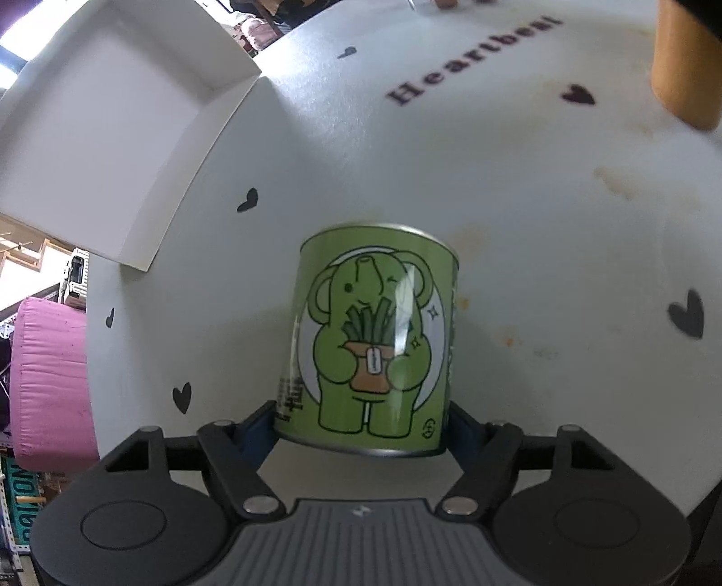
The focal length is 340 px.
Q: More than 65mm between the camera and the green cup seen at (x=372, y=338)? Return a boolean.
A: true
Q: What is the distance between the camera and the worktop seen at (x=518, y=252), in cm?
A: 14.2
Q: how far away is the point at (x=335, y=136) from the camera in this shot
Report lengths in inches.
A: 8.4
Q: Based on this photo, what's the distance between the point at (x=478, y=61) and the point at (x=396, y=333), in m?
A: 0.227
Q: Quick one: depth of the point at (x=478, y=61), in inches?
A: 7.0
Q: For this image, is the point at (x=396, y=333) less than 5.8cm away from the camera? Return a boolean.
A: false
